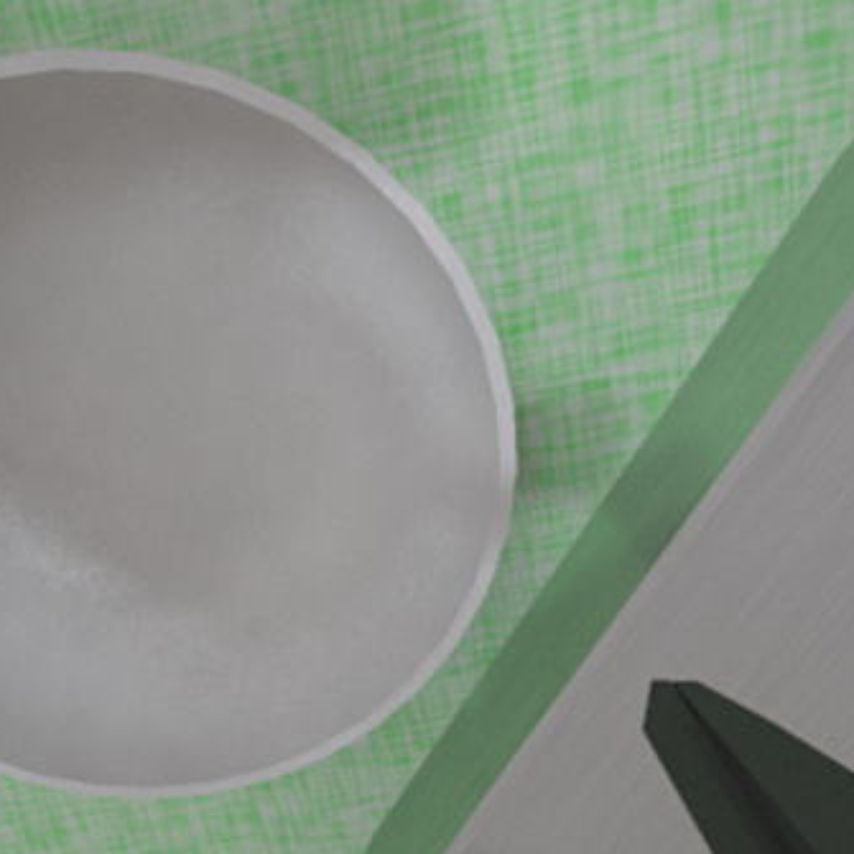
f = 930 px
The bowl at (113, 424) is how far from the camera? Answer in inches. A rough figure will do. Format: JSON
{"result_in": 8}
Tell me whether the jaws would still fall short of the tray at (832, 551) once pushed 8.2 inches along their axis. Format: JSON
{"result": false}
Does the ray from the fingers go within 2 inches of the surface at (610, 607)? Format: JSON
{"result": false}
